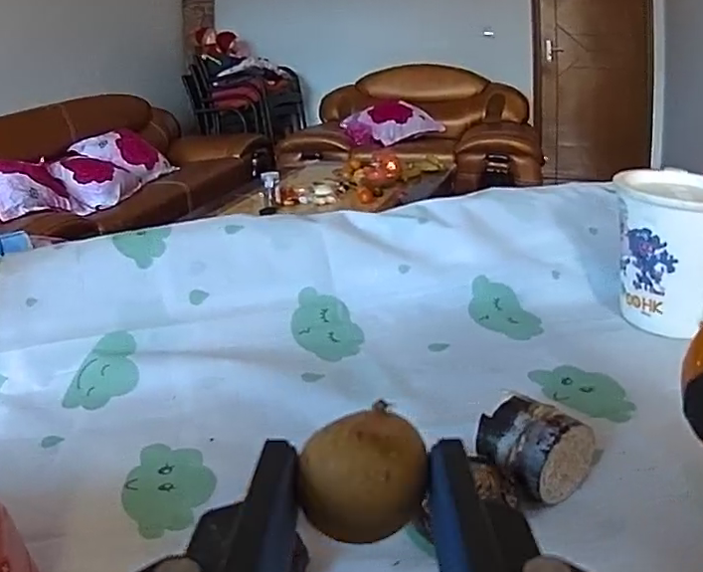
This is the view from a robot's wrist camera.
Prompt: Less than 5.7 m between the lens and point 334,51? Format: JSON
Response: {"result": true}

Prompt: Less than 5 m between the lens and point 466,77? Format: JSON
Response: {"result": true}

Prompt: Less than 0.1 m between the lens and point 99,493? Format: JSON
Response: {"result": false}

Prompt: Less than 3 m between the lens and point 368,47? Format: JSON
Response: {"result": false}

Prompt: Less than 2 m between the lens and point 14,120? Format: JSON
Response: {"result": false}

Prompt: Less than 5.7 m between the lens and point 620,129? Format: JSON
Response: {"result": true}

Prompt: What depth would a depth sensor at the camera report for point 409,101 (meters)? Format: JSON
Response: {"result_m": 3.68}

